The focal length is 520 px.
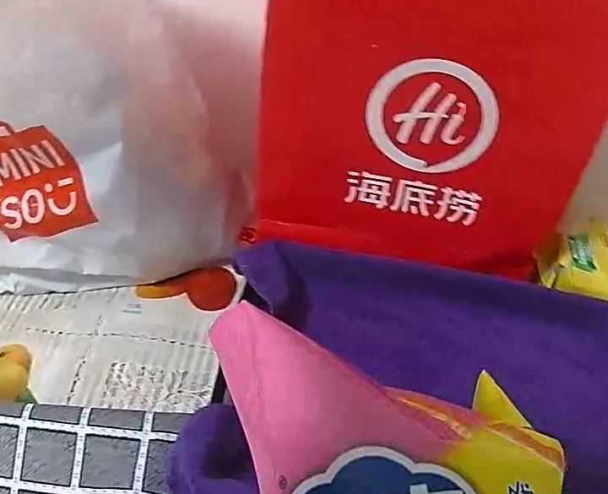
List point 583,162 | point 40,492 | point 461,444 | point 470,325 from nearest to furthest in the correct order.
1. point 461,444
2. point 40,492
3. point 583,162
4. point 470,325

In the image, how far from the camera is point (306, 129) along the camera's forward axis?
0.348 meters

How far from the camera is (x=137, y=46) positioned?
304 mm

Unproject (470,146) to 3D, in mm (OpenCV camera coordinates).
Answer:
(108, -71, 335)

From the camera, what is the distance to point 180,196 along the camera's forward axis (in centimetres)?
36.9

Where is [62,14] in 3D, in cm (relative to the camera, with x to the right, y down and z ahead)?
(-13.8, -13.8, 25.1)

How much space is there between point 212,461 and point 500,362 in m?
0.224

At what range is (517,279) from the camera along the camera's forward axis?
1.281 feet

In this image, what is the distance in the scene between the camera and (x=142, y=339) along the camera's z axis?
0.361 meters

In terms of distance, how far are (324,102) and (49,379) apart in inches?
10.29

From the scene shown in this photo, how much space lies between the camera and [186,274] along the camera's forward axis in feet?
1.379

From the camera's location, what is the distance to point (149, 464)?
0.275 meters

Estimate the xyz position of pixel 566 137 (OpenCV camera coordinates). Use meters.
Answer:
(0.168, -0.082, 0.313)

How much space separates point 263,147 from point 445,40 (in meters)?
0.141

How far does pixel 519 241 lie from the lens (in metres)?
0.370

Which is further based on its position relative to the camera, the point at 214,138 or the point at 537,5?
the point at 214,138

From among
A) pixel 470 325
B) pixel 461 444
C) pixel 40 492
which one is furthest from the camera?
pixel 470 325

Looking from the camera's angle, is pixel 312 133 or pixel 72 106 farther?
pixel 312 133

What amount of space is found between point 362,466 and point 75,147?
0.990 feet

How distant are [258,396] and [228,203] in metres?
0.337

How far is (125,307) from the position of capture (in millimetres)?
384

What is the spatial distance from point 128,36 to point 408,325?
0.932 ft

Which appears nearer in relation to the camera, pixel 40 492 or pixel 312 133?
pixel 40 492
